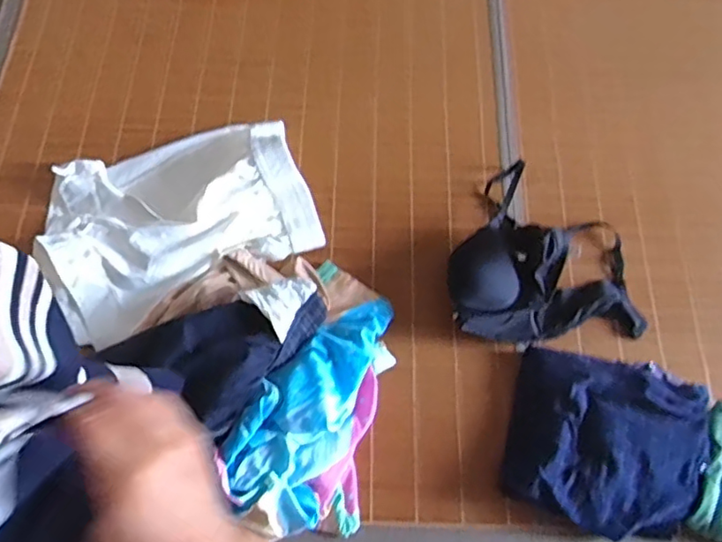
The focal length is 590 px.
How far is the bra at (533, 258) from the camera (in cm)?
86.6
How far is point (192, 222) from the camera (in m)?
0.852
